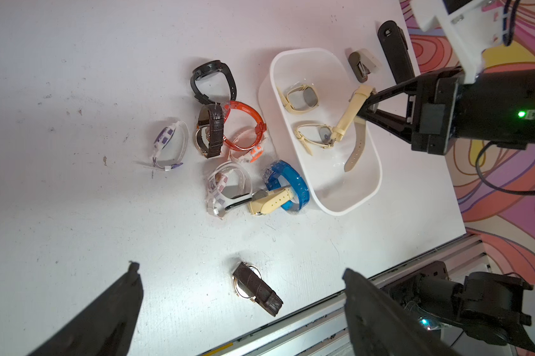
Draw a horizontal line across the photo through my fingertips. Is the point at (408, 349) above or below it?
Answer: In the photo, the point at (408, 349) is below the fingertips.
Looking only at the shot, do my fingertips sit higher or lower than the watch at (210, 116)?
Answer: The fingertips are lower in the shot.
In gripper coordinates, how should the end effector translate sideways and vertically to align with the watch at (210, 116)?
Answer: The in-plane displacement from the gripper axis to the watch at (210, 116) amounts to 35 mm to the left and 20 mm up.
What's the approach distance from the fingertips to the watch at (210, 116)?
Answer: The fingertips would draw level with the watch at (210, 116) after a forward move of 192 mm.
